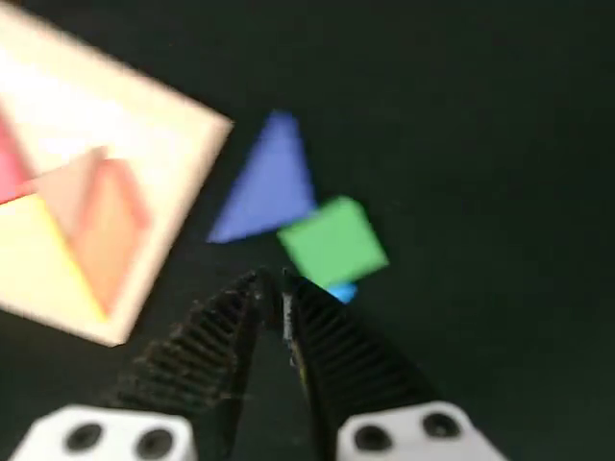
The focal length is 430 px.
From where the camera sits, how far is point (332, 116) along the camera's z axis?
18.8 cm

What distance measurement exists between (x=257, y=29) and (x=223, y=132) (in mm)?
44

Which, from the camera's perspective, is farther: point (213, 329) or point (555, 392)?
point (555, 392)

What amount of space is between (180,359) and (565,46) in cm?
19.2

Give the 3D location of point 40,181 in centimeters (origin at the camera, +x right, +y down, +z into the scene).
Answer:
(-12.1, -2.2, 19.0)

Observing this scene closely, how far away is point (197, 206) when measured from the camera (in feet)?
0.655

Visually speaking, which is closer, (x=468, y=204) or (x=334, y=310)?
(x=334, y=310)

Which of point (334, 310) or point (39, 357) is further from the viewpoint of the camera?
point (39, 357)

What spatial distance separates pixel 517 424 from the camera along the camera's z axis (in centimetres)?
25.3

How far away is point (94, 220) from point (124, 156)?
0.106ft

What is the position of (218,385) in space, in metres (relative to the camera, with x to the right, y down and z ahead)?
(-0.020, 0.031, 0.086)

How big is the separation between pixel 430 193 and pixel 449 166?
0.014 m

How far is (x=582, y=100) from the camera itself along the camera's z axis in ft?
0.624

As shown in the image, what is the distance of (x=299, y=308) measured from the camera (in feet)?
0.369

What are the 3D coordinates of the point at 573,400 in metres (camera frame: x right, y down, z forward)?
(0.147, 0.098, 0.249)

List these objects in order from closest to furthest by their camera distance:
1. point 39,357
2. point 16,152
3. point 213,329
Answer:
point 213,329 < point 16,152 < point 39,357

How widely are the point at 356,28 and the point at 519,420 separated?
0.755ft

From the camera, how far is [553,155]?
198 mm

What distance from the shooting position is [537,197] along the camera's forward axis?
20.5cm

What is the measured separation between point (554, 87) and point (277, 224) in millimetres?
134

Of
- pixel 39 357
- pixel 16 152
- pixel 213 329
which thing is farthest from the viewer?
pixel 39 357

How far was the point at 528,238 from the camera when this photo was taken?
0.696 ft

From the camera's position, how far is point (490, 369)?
239 millimetres
